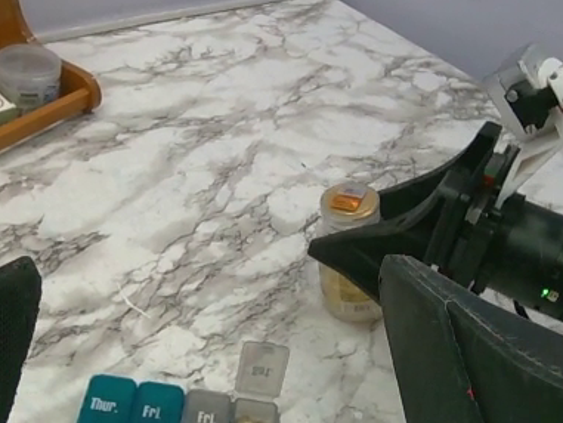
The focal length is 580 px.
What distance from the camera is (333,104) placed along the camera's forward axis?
0.67 m

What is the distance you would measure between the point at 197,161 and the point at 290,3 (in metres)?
0.44

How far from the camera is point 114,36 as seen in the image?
710mm

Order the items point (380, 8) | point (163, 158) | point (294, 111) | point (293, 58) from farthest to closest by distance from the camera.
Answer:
1. point (380, 8)
2. point (293, 58)
3. point (294, 111)
4. point (163, 158)

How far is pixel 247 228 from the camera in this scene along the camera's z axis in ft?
1.61

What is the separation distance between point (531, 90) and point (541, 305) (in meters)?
0.12

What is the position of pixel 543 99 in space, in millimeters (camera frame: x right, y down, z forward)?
(123, -53, 280)

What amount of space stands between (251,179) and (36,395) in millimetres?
272

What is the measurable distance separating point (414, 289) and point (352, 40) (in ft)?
2.41

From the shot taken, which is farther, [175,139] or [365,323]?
[175,139]

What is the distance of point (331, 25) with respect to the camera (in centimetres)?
84.2

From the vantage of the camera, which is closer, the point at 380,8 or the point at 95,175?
the point at 95,175

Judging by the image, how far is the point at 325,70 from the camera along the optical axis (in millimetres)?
733

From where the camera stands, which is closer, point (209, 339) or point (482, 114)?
point (209, 339)

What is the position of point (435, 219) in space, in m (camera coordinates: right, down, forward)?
(0.085, 0.004, 0.328)

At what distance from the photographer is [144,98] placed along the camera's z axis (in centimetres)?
61.5

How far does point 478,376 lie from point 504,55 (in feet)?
2.58

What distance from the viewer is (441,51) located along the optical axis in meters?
0.86

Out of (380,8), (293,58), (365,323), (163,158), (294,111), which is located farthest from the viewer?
(380,8)

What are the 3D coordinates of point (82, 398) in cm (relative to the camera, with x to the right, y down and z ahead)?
(-12.4, 11.6, 35.3)

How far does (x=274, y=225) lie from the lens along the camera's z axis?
19.73 inches

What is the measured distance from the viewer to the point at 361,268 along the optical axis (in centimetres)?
37.7

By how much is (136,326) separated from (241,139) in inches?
9.86
